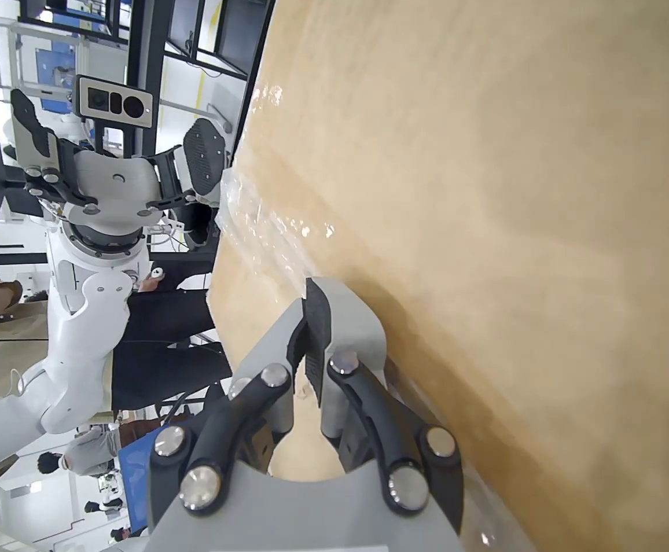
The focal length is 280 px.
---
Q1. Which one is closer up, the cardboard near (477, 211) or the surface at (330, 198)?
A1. The cardboard near (477, 211)

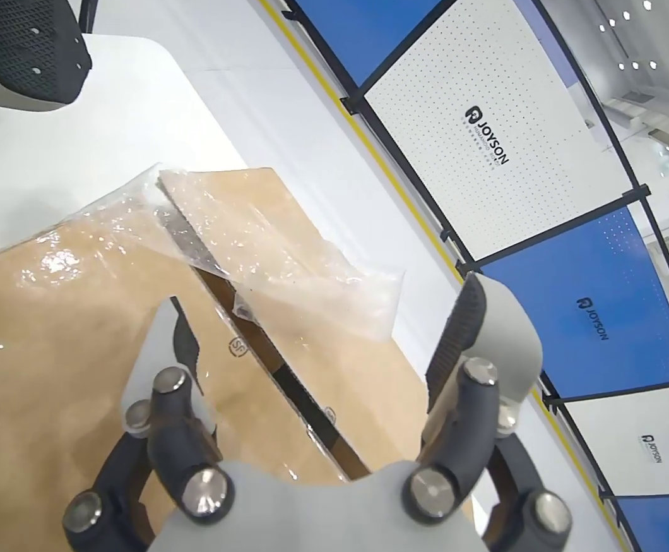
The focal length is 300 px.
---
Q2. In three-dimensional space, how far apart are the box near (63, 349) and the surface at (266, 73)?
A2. 194.6 centimeters

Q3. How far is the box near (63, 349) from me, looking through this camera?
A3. 11.8 centimeters

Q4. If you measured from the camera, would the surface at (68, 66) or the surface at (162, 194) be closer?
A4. The surface at (68, 66)

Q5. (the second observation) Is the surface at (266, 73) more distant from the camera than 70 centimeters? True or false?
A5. True

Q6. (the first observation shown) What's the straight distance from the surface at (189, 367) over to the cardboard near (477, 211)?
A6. 89.5 centimeters

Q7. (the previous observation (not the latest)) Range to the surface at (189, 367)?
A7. 78.9 centimeters

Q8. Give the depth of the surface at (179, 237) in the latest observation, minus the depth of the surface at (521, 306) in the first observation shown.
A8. 7.1 centimeters

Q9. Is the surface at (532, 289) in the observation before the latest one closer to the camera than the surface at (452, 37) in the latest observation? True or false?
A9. True

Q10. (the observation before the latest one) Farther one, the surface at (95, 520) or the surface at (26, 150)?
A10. The surface at (95, 520)

